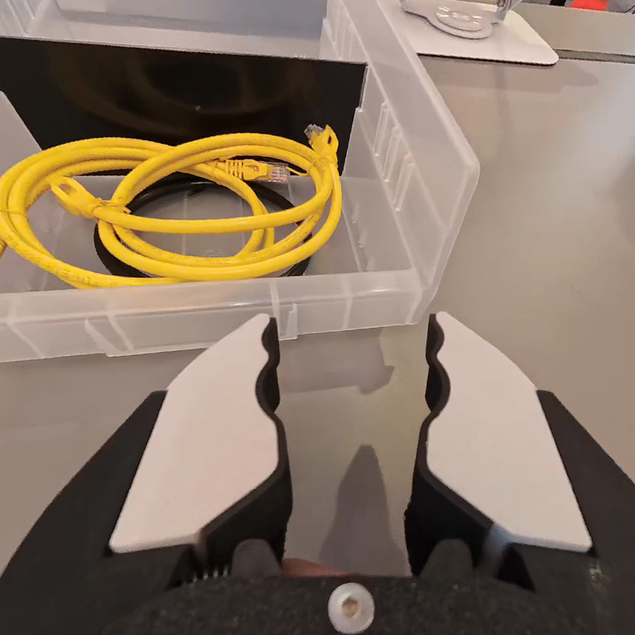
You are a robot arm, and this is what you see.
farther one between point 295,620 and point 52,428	Point 52,428.
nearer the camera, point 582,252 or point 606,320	Point 606,320.
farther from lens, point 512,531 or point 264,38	Point 264,38.
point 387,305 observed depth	17 cm.
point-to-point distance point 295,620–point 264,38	39 cm.
